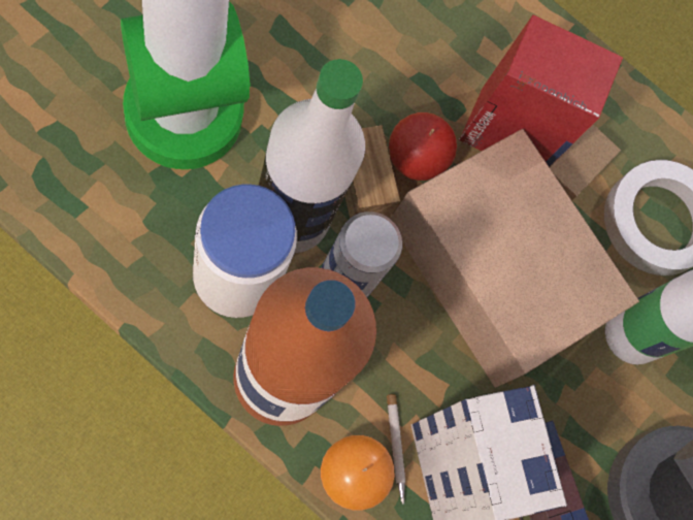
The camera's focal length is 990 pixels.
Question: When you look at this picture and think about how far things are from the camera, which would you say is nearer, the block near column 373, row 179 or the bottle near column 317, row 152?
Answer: the bottle

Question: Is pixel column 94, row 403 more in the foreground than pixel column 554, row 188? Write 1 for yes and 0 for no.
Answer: 0

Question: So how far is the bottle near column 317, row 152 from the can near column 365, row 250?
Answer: around 4.5 inches

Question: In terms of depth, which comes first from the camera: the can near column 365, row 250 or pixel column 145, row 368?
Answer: the can near column 365, row 250

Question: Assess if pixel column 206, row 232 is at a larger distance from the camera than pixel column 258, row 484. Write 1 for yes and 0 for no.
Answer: 0

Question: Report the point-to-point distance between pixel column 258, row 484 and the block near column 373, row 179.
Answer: around 38.4 inches

